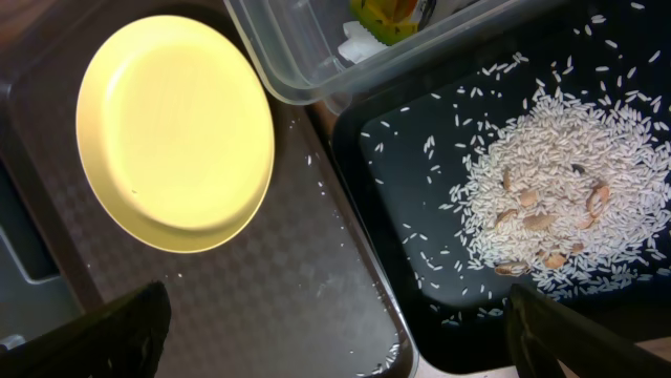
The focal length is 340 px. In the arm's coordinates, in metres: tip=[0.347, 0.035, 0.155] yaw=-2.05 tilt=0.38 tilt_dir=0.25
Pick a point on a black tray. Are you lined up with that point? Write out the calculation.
Black tray: pixel (464, 350)
Going straight down, the gripper lands at: (390, 203)
Error right in the picture ≈ 0.058 m
Error up in the picture ≈ -0.104 m
Picture right, in the arm's axes = (cos(yaw), sin(yaw)) = (cos(-2.05), sin(-2.05)) = (-0.461, -0.887)
Picture up, in the arm's axes = (-sin(yaw), cos(yaw)) = (0.887, -0.461)
Move = error right × picture right + error up × picture up = 0.058 × (-0.461, -0.887) + (-0.104) × (0.887, -0.461) = (-0.119, -0.004) m
Goal = tip + move = (0.347, 0.035) + (-0.119, -0.004) = (0.228, 0.031) m
Length of the move = √((-0.119)² + (-0.004)²) = 0.119 m
Lined up (within 0.02 m)? 0.119 ≥ 0.02, so no
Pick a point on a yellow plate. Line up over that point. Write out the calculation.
Yellow plate: pixel (175, 142)
Going straight down, the gripper lands at: (390, 203)
Error right in the picture ≈ -0.181 m
Error up in the picture ≈ 0.043 m
Picture right, in the arm's axes = (cos(yaw), sin(yaw)) = (cos(-2.05), sin(-2.05)) = (-0.461, -0.887)
Picture up, in the arm's axes = (-sin(yaw), cos(yaw)) = (0.887, -0.461)
Move = error right × picture right + error up × picture up = -0.181 × (-0.461, -0.887) + 0.043 × (0.887, -0.461) = (0.122, 0.141) m
Goal = tip + move = (0.347, 0.035) + (0.122, 0.141) = (0.469, 0.176) m
Length of the move = √(0.122² + 0.141²) = 0.186 m
Lined up already (within 0.02 m)? 0.186 ≥ 0.02, so no
